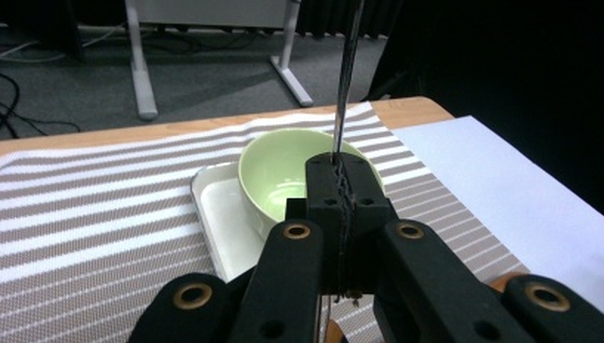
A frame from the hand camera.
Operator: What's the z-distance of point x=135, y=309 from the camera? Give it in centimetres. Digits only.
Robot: 22
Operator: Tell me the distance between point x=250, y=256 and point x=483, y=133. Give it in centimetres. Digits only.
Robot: 44
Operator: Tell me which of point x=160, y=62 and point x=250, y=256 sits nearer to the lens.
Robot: point x=250, y=256
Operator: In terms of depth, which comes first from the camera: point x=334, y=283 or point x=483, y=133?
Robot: point x=334, y=283
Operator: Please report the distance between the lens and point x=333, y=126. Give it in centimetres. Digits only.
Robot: 44
